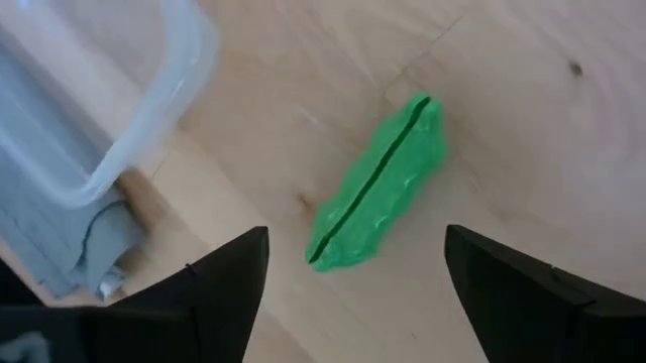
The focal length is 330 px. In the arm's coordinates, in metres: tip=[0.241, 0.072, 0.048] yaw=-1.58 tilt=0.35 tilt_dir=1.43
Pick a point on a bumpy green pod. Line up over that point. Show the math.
Bumpy green pod: at (379, 187)
Spot straight below the gripper: (375, 205)
Offset right in the image ≈ 0.001 m
Offset up in the image ≈ 0.009 m
Image right, in the arm's axes = (cos(yaw), sin(yaw)) = (cos(-1.58), sin(-1.58)) = (-0.009, -1.000)
Image up, in the arm's axes = (-sin(yaw), cos(yaw)) = (1.000, -0.009)
Move = offset right * image right + offset up * image up = 0.001 * (-0.009, -1.000) + 0.009 * (1.000, -0.009) = (0.009, -0.001) m
New position = tip + move = (0.241, 0.072) + (0.009, -0.001) = (0.250, 0.071) m
Length of the move = sqrt(0.009^2 + (-0.001)^2) = 0.009 m
Lined up before moving (within 0.02 m)? 0.009 < 0.02, so yes
